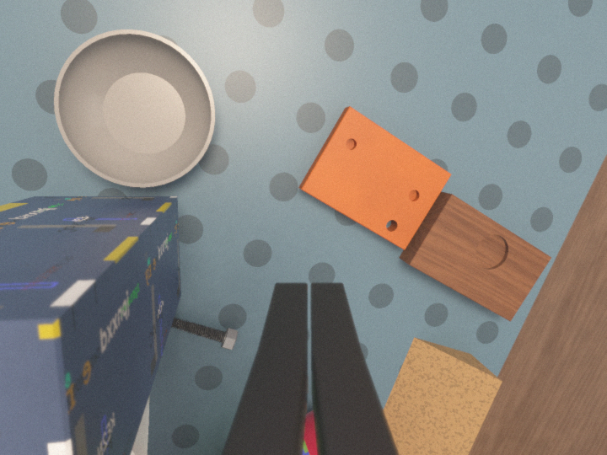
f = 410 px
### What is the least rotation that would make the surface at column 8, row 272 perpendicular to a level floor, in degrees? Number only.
0

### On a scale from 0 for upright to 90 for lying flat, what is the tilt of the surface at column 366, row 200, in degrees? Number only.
90

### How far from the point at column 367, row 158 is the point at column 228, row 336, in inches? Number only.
5.7

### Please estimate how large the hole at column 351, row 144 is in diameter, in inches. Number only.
0.3

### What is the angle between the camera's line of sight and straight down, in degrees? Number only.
15

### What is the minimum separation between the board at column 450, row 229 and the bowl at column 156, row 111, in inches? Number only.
5.8

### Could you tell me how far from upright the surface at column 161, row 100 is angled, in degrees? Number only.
90

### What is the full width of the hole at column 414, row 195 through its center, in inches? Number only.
0.3

